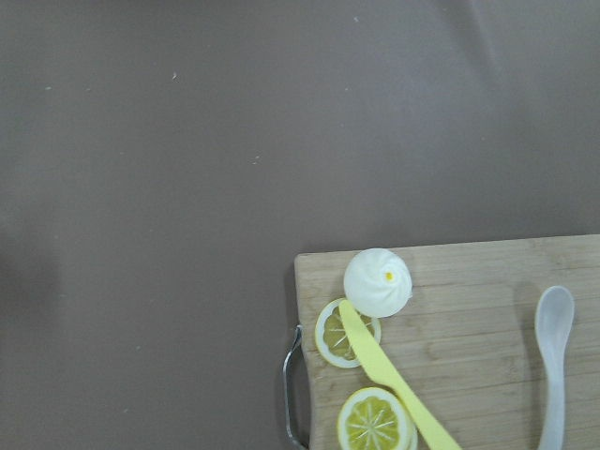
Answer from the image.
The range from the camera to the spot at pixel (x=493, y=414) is 0.380 metres.
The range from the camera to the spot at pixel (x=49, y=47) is 0.440 metres.
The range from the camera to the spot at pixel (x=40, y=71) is 0.430 metres.
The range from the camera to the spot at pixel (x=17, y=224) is 0.382 metres.
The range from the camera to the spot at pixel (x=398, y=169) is 0.454 metres.
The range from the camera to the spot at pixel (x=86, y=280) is 0.376 metres.
